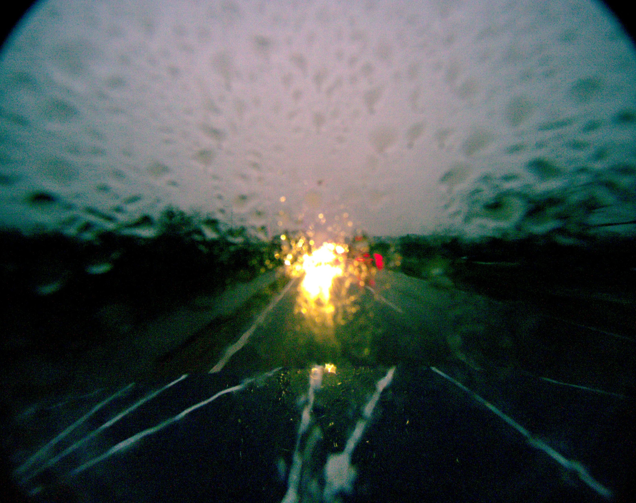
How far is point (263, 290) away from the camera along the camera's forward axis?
1097cm

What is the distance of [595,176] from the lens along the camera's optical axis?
47.8 ft

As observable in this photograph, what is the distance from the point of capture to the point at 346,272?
55.1 feet

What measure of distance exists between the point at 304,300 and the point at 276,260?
931 inches

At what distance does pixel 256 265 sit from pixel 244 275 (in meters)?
4.50

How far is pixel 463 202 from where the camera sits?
16119 millimetres

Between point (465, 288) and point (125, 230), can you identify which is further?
point (125, 230)

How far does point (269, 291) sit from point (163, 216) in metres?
73.5

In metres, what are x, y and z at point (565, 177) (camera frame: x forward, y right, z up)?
(13.35, 14.71, 4.59)

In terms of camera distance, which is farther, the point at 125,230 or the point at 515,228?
the point at 125,230

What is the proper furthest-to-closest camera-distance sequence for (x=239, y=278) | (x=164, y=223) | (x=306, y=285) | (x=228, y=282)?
(x=164, y=223) > (x=239, y=278) > (x=228, y=282) > (x=306, y=285)

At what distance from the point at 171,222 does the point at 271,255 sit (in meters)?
55.1

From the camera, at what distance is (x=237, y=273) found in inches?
637

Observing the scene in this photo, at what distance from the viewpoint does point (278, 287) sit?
36.2 feet

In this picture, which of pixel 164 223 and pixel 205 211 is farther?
pixel 164 223

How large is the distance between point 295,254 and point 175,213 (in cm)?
4369

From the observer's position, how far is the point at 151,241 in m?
36.2

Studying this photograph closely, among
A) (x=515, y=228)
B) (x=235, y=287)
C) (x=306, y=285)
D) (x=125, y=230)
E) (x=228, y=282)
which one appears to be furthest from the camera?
(x=125, y=230)

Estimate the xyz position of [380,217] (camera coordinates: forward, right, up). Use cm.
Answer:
(237, 65, 39)

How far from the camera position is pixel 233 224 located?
1979 inches

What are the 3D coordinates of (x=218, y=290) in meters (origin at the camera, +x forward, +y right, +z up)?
(11.01, -4.97, -1.77)

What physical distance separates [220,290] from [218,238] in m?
47.5

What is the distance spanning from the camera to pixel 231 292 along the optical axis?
1059 cm
